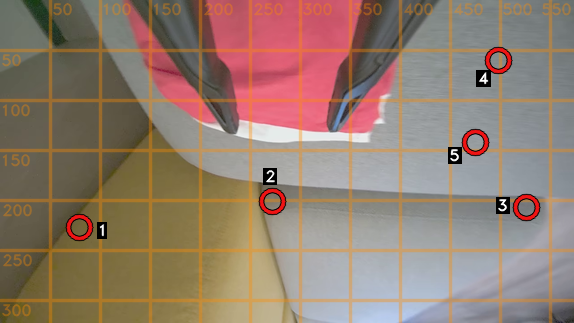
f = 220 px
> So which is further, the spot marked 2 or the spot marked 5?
The spot marked 2.
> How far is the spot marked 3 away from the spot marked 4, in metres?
0.38 m.
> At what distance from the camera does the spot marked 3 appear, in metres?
0.37 m.
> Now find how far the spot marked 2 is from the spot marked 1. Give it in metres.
0.34 m.
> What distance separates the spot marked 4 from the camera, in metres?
0.16 m.
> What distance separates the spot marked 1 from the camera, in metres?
0.36 m.
